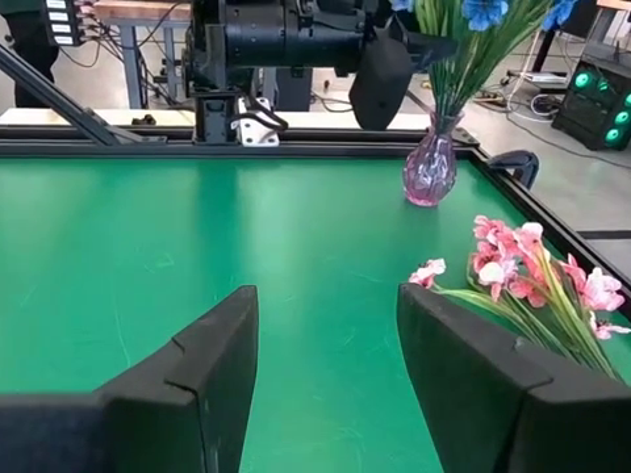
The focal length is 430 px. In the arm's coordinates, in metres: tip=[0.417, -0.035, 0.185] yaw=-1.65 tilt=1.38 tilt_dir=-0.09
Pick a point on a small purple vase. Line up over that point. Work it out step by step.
Small purple vase: at (429, 172)
Where the gripper would land: below the picture
Gap right in the picture ≈ 0.165 m
Gap up in the picture ≈ 0.368 m
Picture right, in the arm's axes = (cos(yaw), sin(yaw)) = (cos(-1.65), sin(-1.65)) = (-0.079, -0.997)
Picture up, in the arm's axes = (-sin(yaw), cos(yaw)) = (0.997, -0.079)
Move = gap right · picture right + gap up · picture up = 0.165 · (-0.079, -0.997) + 0.368 · (0.997, -0.079) = (0.354, -0.194) m
Target = tip + move = (0.417, -0.035) + (0.354, -0.194) = (0.771, -0.229) m
Distance to move = √(0.354² + (-0.194)²) = 0.404 m
Lined up already (within 0.02 m)? 0.404 ≥ 0.02, so no
